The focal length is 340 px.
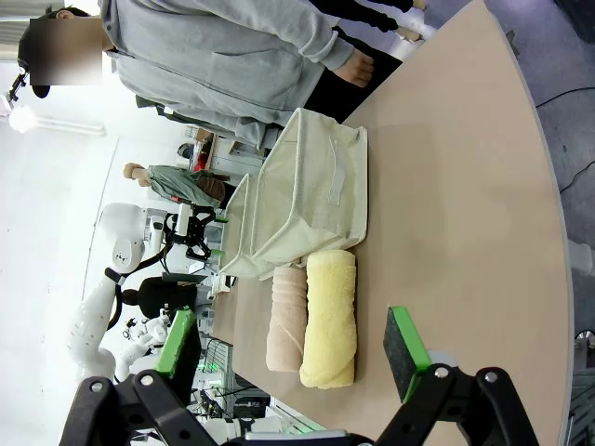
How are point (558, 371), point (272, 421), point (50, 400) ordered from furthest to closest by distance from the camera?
point (50, 400) > point (272, 421) > point (558, 371)

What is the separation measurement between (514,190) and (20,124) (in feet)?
19.67

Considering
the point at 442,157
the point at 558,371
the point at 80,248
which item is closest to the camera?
the point at 558,371

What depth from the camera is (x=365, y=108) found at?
610 mm

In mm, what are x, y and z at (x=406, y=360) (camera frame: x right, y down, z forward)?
(37, 45, 107)

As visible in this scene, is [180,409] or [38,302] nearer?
[180,409]

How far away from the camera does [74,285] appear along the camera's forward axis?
157.47 inches

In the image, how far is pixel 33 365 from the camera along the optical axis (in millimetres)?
3305

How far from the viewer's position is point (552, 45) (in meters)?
0.90

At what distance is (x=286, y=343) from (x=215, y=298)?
2574mm

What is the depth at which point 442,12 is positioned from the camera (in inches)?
54.77

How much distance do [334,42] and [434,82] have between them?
225 mm

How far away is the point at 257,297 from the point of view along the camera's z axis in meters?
1.04

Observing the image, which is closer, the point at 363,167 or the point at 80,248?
the point at 363,167

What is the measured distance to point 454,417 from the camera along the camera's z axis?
0.09m

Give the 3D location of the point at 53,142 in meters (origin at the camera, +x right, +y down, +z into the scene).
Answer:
(-4.089, -1.451, 4.476)

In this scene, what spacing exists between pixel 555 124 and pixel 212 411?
2.60 meters

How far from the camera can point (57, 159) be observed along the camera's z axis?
444.0 cm

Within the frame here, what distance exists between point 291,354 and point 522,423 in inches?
23.27

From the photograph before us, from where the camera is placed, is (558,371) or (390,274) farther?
(390,274)

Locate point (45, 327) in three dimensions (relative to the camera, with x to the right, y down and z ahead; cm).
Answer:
(-347.4, 134.6, 357.9)

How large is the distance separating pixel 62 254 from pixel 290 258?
4.81 m

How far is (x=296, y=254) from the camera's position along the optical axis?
2.052 ft
